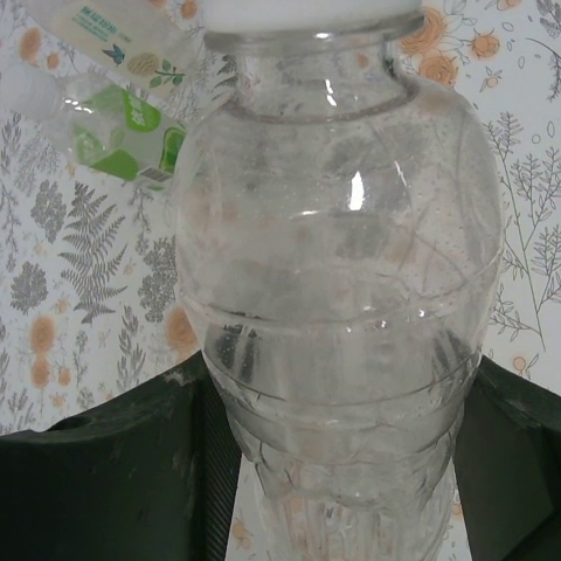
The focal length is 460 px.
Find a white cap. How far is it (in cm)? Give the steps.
Pixel: (30, 92)
Endpoints: (20, 112), (40, 71)
Span in pixels = √((40 − 20)² + (112 − 71)²) = 46 px
Real span ≈ 3.0 cm
Depth = focal length × real span ÷ span in pixels = 460 × 3.0 ÷ 46 = 30.0 cm
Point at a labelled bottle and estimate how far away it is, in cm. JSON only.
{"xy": [133, 41], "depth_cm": 38.3}
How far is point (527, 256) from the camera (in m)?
0.314
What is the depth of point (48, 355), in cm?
48.9
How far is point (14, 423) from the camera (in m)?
0.499
